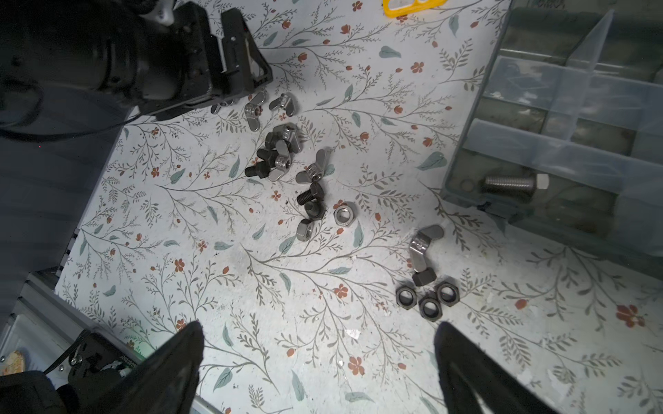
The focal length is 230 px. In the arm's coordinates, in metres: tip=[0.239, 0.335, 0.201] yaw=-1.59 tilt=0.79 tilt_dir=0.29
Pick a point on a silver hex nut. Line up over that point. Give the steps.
Silver hex nut: at (345, 214)
Spot straight below the gripper: (365, 293)
Offset right in the image ≈ -0.020 m
Offset up in the image ≈ 0.089 m
Image right, in the arm's axes = (cos(yaw), sin(yaw)) = (cos(-1.59), sin(-1.59)) = (-0.019, -1.000)
Image up, in the arm's axes = (-sin(yaw), cos(yaw)) = (1.000, -0.019)
Move = offset right · image right + offset up · image up = -0.020 · (-0.019, -1.000) + 0.089 · (1.000, -0.019) = (0.089, 0.018) m
New position = tip + move = (0.239, 0.335) + (0.089, 0.018) = (0.328, 0.353) m
Length of the move = √(0.089² + 0.018²) = 0.091 m
Lined up before the move (within 0.02 m)? 0.091 ≥ 0.02, so no
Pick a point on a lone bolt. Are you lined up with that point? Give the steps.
Lone bolt: at (509, 185)
Spot straight below the gripper: (365, 293)
Offset right in the image ≈ 0.152 m
Offset up in the image ≈ 0.102 m
Image right, in the arm's axes = (cos(yaw), sin(yaw)) = (cos(-1.59), sin(-1.59)) = (-0.019, -1.000)
Image up, in the arm's axes = (-sin(yaw), cos(yaw)) = (1.000, -0.019)
Move = offset right · image right + offset up · image up = 0.152 · (-0.019, -1.000) + 0.102 · (1.000, -0.019) = (0.099, -0.154) m
New position = tip + move = (0.239, 0.335) + (0.099, -0.154) = (0.338, 0.181) m
Length of the move = √(0.099² + (-0.154)²) = 0.183 m
Lined up (within 0.02 m)? 0.183 ≥ 0.02, so no
